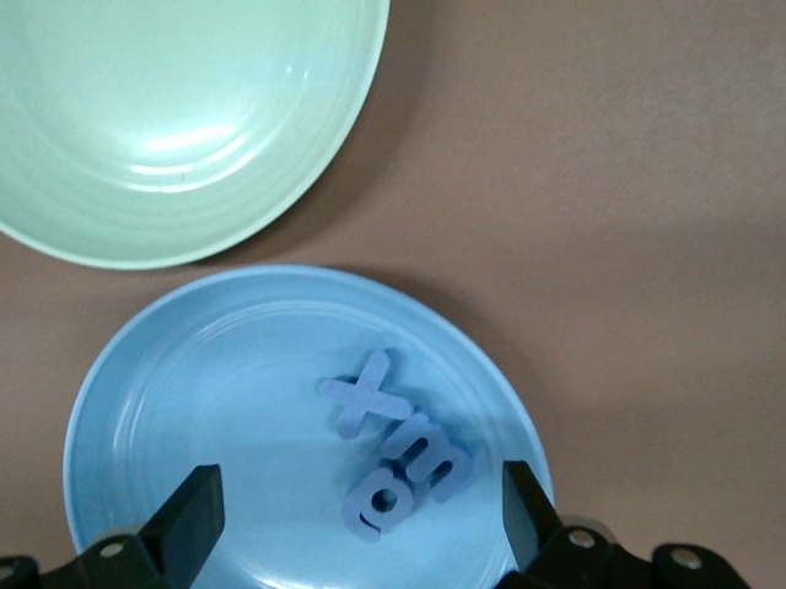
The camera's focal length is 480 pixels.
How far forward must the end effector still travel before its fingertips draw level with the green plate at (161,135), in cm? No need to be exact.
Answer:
Close to 4 cm.
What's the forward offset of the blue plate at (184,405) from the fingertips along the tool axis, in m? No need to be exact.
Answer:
About 0.04 m.
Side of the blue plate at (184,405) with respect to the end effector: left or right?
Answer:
The blue plate at (184,405)? left.
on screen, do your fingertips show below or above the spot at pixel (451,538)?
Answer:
The fingertips appear above the spot at pixel (451,538) in the image.
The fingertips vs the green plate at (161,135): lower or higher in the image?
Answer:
In the image, the fingertips appear lower than the green plate at (161,135).
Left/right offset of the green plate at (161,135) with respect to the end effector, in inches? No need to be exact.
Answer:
About 3 in left.
